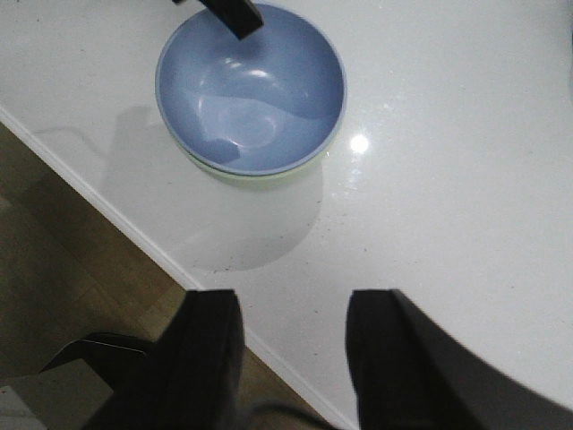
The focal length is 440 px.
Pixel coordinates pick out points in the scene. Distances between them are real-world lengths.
> Quick check: how far is the spot at pixel column 162, row 73 from the spot at pixel column 473, row 305?
10.9 inches
> Quick check: how far is the spot at pixel column 166, row 202 from the spot at pixel column 22, row 210?
41.5 inches
> Quick check: how far is the spot at pixel column 427, row 38 from the spot at pixel column 58, row 246?
42.2 inches
> How much distance separates the camera from the spot at pixel column 473, row 305?
12.8 inches
> What's the distance from my viewpoint to the spot at pixel column 427, row 38?
16.9 inches
> quick q: the spot at pixel column 166, row 202 under 6 inches from the cam?
no
> Estimate how far from the lens the spot at pixel column 22, row 210 is.
47.6 inches
> What is the range offset of the spot at pixel column 58, row 246 behind the spot at pixel column 162, row 73?
33.9 inches
